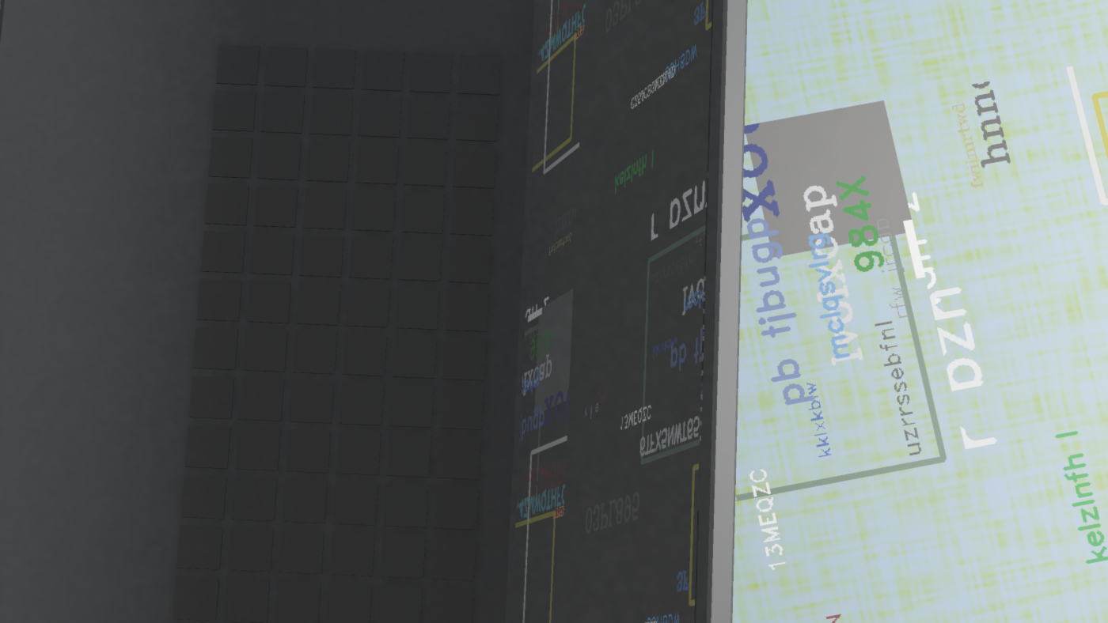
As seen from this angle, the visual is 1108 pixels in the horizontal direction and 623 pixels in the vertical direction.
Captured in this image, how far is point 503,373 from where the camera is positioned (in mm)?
811

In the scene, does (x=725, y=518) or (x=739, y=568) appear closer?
(x=725, y=518)

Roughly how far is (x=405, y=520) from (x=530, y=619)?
0.068 meters

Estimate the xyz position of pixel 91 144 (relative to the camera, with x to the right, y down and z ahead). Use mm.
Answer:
(-180, -65, 830)

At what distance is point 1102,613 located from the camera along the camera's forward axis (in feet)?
2.636

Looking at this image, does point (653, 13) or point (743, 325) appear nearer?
point (653, 13)

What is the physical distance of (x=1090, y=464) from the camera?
0.816 m

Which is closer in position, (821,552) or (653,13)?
(653,13)

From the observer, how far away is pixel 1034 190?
2.753ft

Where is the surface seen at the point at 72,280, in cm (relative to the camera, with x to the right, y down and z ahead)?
(-18.5, -1.2, 81.8)

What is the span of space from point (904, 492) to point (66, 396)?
32.1 centimetres

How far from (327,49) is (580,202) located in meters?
0.142

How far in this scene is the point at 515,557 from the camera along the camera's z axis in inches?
30.91

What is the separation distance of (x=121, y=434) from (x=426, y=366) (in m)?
0.118

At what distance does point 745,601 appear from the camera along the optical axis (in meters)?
0.804

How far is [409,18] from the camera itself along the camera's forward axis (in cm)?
84.2

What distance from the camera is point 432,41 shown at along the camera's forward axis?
84.0 centimetres
